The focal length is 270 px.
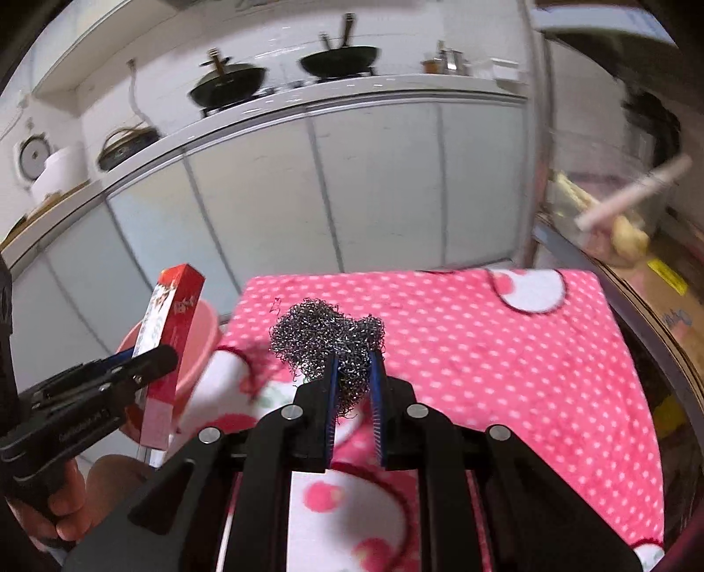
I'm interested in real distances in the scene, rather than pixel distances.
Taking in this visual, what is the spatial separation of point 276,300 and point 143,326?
8.22 inches

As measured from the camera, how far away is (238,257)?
0.88 m

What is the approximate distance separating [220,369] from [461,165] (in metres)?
0.89

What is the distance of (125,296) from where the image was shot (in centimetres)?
71.1

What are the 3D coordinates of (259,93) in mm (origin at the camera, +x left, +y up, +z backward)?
(370, 776, -817)

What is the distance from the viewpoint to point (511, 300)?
0.942ft

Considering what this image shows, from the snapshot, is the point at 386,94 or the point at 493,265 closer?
the point at 386,94

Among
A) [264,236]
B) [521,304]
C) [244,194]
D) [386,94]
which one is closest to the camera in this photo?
[521,304]

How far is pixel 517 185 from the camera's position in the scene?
2.802ft

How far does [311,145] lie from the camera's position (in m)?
0.70

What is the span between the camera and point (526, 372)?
0.718 ft

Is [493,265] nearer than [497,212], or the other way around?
[497,212]

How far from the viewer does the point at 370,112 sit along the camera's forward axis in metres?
0.66

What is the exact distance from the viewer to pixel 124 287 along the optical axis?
712 mm

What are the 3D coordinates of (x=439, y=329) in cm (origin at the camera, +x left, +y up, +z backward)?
(-9.4, -4.3, -28.2)

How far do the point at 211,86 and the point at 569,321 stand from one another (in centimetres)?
110.8

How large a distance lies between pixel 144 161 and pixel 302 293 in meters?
0.75

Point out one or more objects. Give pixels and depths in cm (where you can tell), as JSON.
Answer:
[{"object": "cloth", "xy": [484, 352], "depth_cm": 24.9}, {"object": "bin", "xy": [197, 339]}, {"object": "box", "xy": [170, 334], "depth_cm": 14.8}, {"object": "grey steel-wool scourer", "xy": [321, 339], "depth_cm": 14.1}]
